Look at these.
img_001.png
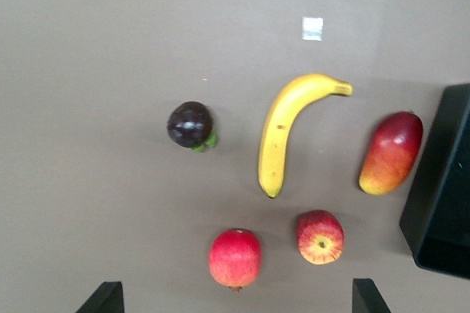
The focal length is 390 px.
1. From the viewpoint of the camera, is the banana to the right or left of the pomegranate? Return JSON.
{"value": "right"}
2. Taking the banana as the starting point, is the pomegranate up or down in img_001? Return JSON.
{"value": "down"}
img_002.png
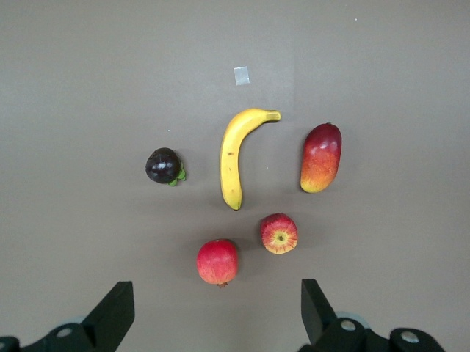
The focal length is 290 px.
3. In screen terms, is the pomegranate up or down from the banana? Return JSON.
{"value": "down"}
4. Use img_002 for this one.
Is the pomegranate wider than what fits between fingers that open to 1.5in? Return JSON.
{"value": true}
